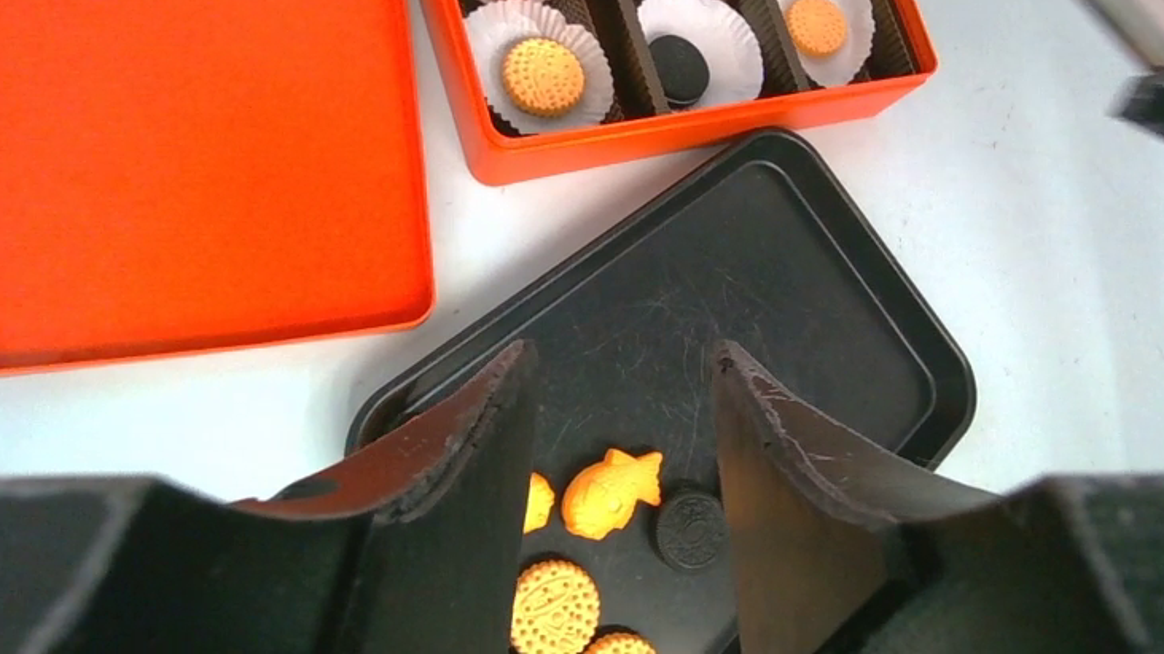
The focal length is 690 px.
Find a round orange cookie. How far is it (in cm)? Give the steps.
Pixel: (540, 69)
Edge pixels: (513, 48), (573, 108)
Size in the image = sqrt((573 - 513)**2 + (108 - 48)**2) = 85 px
Physical size ~ 4.9 cm
Depth = focal length * physical size / size in the image = 690 * 4.9 / 85 = 39.8 cm
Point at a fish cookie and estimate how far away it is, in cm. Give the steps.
Pixel: (620, 482)
Edge pixels: (564, 520), (661, 460)
Size in the image = sqrt((661 - 564)**2 + (520 - 460)**2) = 114 px
Physical size ~ 6.3 cm
Depth = focal length * physical size / size in the image = 690 * 6.3 / 114 = 38.1 cm
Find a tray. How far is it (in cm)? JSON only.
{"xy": [752, 263], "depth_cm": 44.3}
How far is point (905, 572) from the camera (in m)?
0.050
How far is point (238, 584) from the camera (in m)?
0.044
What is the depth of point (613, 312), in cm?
40.2
